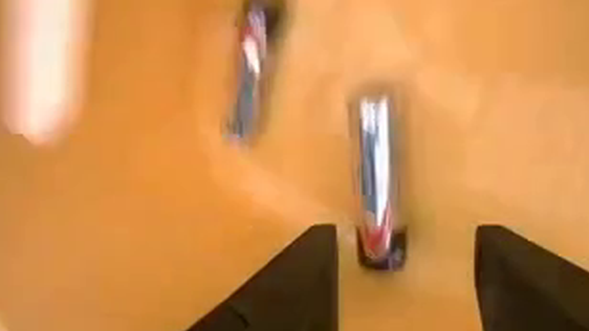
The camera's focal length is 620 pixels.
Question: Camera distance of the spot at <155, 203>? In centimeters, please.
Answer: Somewhere near 19.1 cm.

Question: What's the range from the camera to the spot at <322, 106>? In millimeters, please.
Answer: It's 179 mm away.

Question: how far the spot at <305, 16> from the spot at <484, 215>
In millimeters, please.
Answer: Around 76 mm.

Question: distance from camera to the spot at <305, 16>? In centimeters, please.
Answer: Its depth is about 16.9 cm.

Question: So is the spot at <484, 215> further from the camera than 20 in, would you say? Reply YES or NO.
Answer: NO

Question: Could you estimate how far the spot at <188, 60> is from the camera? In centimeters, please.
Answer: Maybe 18.9 cm.

